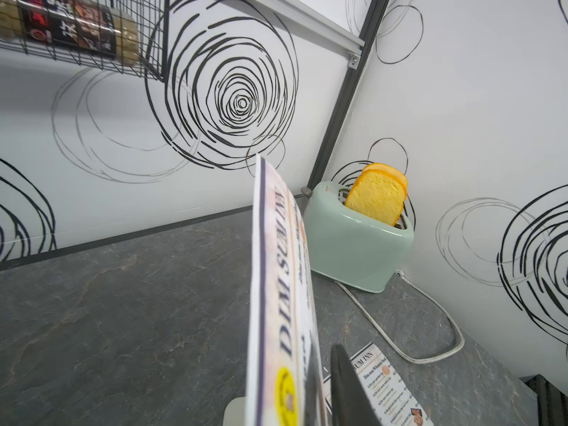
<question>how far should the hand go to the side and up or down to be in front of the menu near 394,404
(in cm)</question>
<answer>12 centimeters right; 33 centimeters down</answer>
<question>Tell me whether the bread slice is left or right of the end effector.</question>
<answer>Right</answer>
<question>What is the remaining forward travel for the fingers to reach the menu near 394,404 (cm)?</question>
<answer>15 centimeters</answer>
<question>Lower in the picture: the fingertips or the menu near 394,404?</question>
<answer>The menu near 394,404</answer>
